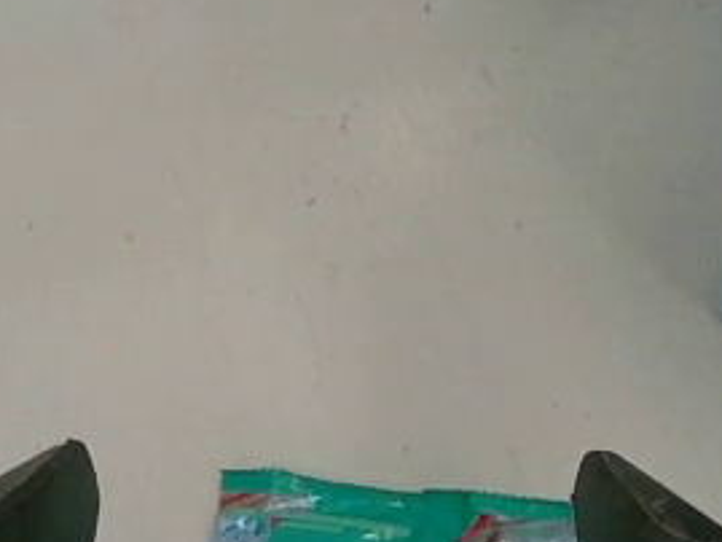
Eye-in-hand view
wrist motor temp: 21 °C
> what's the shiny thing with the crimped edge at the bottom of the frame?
It looks like a green plastic wrapper or packet with some red and white printing.
> What's the distance to the point at (65, 114) from the camera position (mm)?
Around 403 mm.
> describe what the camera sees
A pale, slightly speckled surface with a shiny green packet at the bottom edge, between two dark gripper fingers.
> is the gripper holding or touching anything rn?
doesn't look like it's gripping anything
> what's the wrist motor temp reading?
The wrist motor is at 21 °C.
